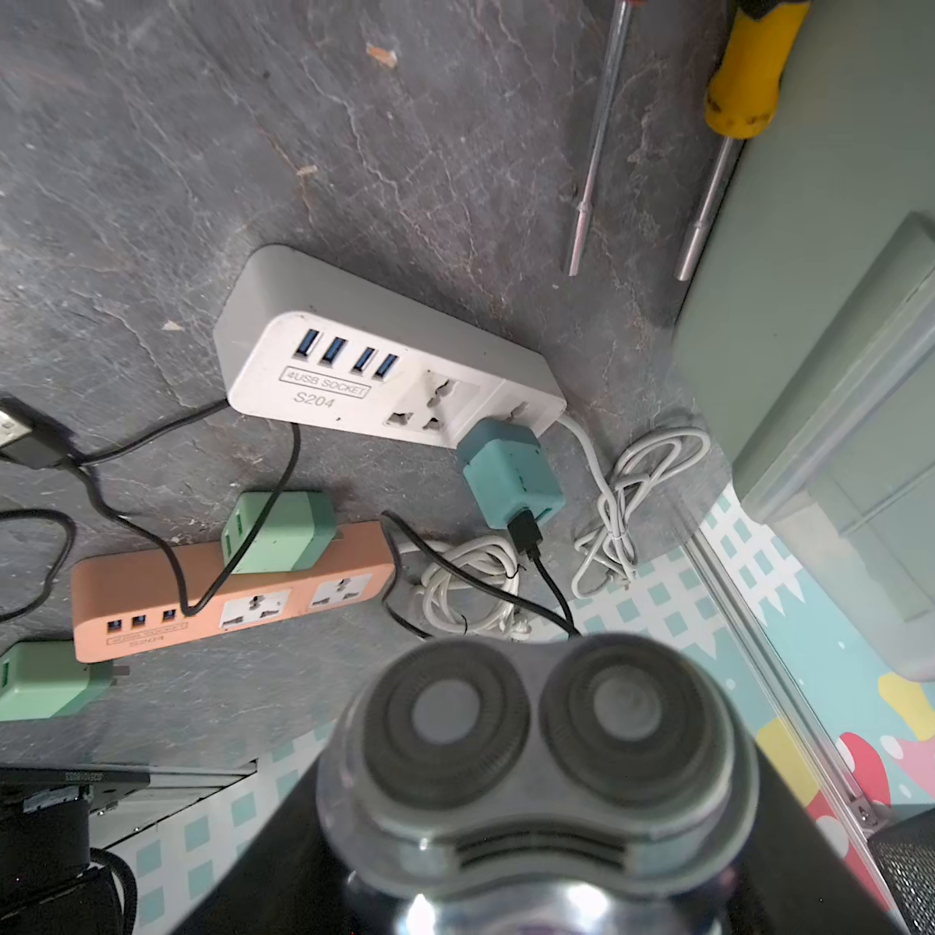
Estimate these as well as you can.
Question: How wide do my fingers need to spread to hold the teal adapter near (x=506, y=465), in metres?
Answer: ~0.042 m.

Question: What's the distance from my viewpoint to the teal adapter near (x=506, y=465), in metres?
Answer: ~0.244 m.

